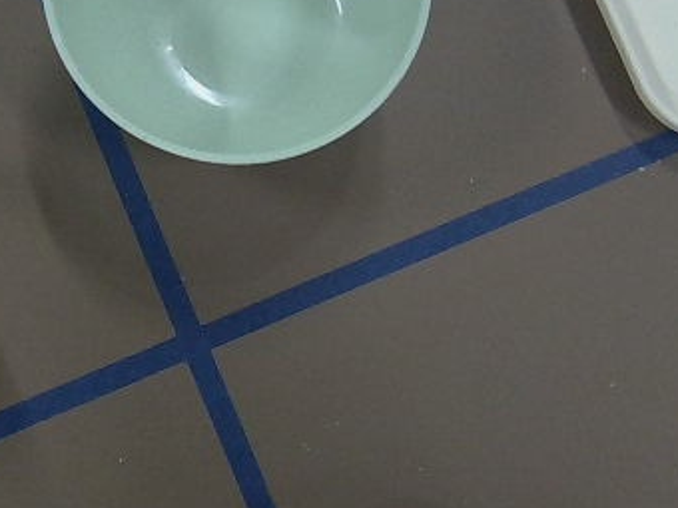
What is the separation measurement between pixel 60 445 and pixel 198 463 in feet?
0.17

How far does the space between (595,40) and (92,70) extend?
0.662 ft

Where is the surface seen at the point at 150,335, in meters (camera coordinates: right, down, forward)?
(-0.073, 0.032, 0.353)

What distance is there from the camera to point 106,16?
0.34m

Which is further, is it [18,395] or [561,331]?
[561,331]

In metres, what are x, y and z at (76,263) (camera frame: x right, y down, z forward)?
(-0.102, 0.004, 0.353)

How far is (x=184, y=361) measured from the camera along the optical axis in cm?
35.3

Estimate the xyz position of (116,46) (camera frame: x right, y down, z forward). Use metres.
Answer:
(-0.083, -0.077, 0.337)

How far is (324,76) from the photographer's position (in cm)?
35.2

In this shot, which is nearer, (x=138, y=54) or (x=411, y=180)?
(x=138, y=54)

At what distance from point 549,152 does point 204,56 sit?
0.466 ft

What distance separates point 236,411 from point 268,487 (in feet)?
0.10

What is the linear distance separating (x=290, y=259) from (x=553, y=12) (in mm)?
147

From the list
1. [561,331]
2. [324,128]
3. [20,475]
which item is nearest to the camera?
[324,128]

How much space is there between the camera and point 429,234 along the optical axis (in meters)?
0.37

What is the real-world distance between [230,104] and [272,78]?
0.02 meters

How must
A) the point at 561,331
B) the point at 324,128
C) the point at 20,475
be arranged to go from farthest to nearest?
the point at 561,331 → the point at 20,475 → the point at 324,128

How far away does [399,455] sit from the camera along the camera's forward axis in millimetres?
357

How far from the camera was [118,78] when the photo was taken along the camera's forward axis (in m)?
0.33

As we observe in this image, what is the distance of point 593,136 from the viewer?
1.242 ft

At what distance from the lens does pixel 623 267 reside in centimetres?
37.4

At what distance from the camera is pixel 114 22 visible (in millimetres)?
338

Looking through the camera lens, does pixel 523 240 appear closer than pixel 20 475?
No
